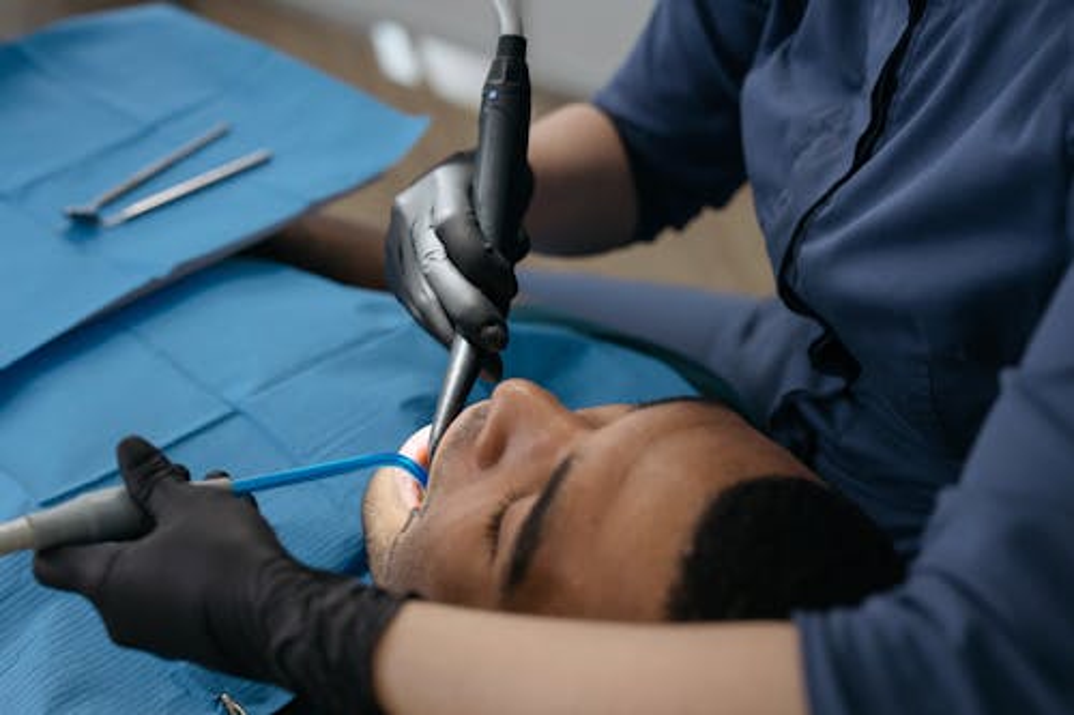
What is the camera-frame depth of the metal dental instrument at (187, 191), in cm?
122.9
